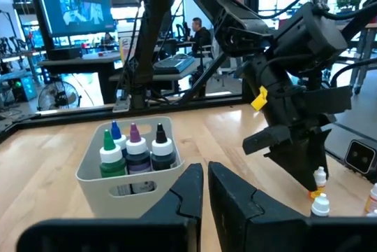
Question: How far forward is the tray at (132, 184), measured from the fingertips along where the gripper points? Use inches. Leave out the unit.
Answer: 5.3

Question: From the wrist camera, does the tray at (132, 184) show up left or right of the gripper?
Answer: left

